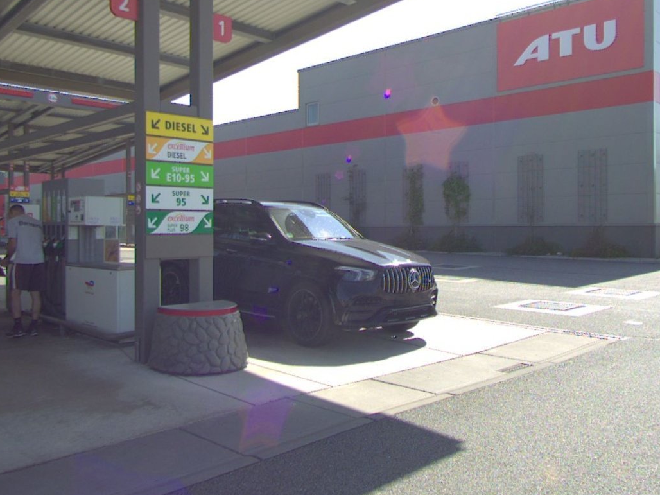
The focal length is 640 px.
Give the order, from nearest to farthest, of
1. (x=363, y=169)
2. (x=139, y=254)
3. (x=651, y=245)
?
(x=139, y=254) < (x=651, y=245) < (x=363, y=169)

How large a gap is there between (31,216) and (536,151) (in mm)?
20562

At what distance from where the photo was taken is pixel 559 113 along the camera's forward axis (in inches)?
947

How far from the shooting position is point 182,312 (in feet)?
20.5

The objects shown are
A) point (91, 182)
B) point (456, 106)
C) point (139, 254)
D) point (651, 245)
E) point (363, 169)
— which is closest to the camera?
point (139, 254)

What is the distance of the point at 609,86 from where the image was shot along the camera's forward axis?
2278cm

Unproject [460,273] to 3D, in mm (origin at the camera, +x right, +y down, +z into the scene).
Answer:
(3517, 657, 17484)

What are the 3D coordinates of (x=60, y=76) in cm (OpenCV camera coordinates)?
(-659, -400, 1514)

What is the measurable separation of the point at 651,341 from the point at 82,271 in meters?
7.20

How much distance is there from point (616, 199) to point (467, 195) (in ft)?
19.2

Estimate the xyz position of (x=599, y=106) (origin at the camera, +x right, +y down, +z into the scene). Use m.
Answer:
(9.61, -4.86, 23.03)

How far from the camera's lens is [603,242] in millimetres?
22967

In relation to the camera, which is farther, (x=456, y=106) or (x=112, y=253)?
(x=456, y=106)

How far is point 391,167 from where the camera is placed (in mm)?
29574

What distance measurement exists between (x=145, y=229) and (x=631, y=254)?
20.0m

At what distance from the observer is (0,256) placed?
318 inches

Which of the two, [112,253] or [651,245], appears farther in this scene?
[651,245]

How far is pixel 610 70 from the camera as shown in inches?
895

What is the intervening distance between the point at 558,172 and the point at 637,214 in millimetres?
3144

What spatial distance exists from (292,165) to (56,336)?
26.9m

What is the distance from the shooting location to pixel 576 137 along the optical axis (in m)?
23.6

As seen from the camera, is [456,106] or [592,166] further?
[456,106]

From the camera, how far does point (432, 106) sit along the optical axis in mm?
27918
